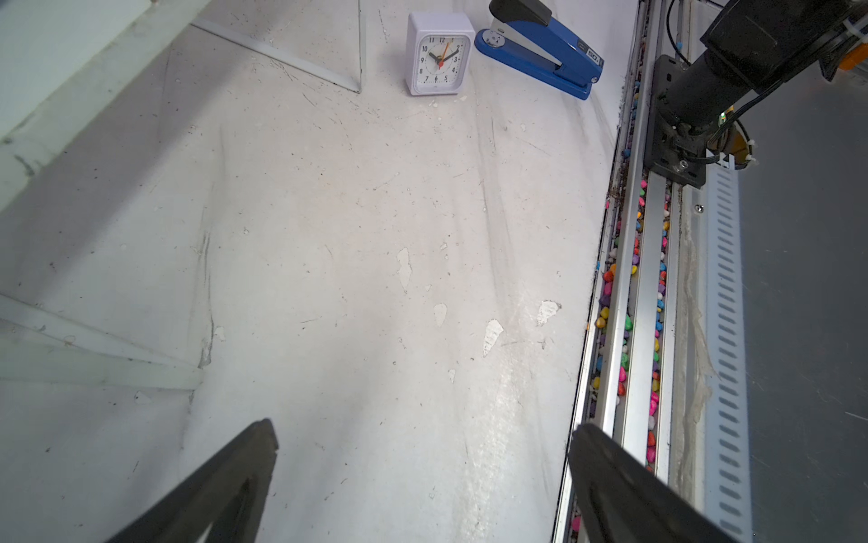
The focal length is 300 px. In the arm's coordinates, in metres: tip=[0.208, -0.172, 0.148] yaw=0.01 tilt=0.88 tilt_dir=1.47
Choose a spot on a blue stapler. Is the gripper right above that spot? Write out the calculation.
Blue stapler: pixel (541, 51)
Where the gripper would land: (401, 421)
Gap right in the picture ≈ 0.154 m
Gap up in the picture ≈ 0.373 m
Picture right, in the arm's axes = (cos(yaw), sin(yaw)) = (cos(0.01), sin(0.01)) = (1.000, 0.010)
Picture up, in the arm's axes = (-sin(yaw), cos(yaw)) = (-0.010, 1.000)
Move = gap right · picture right + gap up · picture up = 0.154 · (1.000, 0.010) + 0.373 · (-0.010, 1.000) = (0.150, 0.375) m
Goal = tip + move = (0.208, -0.172) + (0.150, 0.375) = (0.358, 0.203) m
Length of the move = √(0.150² + 0.375²) = 0.404 m
Lined up (within 0.02 m)? 0.404 ≥ 0.02, so no
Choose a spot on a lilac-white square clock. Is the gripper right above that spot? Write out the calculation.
Lilac-white square clock: pixel (438, 54)
Where the gripper would land: (401, 421)
Gap right in the picture ≈ 0.024 m
Gap up in the picture ≈ 0.306 m
Picture right, in the arm's axes = (cos(yaw), sin(yaw)) = (cos(0.01), sin(0.01)) = (1.000, 0.010)
Picture up, in the arm's axes = (-sin(yaw), cos(yaw)) = (-0.010, 1.000)
Move = gap right · picture right + gap up · picture up = 0.024 · (1.000, 0.010) + 0.306 · (-0.010, 1.000) = (0.021, 0.306) m
Goal = tip + move = (0.208, -0.172) + (0.021, 0.306) = (0.229, 0.134) m
Length of the move = √(0.021² + 0.306²) = 0.307 m
Lined up (within 0.02 m)? 0.307 ≥ 0.02, so no
